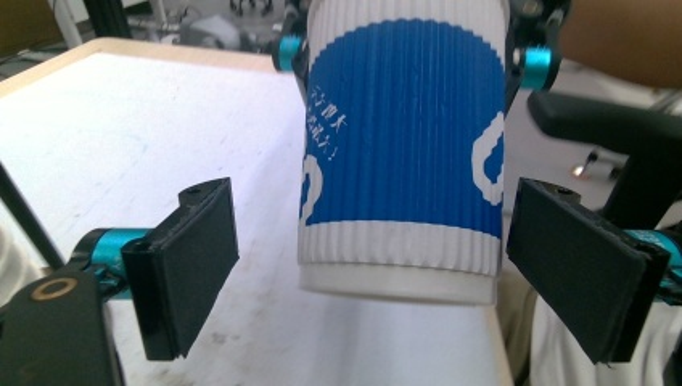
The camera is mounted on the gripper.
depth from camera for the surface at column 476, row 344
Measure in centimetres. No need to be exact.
around 21 centimetres
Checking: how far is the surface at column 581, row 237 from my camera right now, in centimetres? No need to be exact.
around 7 centimetres
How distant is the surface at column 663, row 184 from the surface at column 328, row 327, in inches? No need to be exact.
around 15 inches
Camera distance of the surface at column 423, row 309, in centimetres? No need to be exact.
around 23 centimetres
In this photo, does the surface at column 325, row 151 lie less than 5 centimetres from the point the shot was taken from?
no
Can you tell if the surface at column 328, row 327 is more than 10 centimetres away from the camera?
yes
